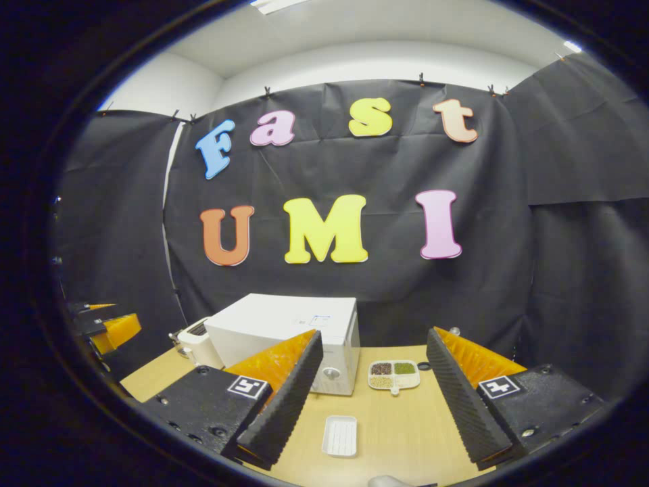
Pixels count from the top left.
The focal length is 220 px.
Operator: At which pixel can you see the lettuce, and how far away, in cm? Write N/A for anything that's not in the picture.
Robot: N/A
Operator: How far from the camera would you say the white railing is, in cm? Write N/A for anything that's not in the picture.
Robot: N/A
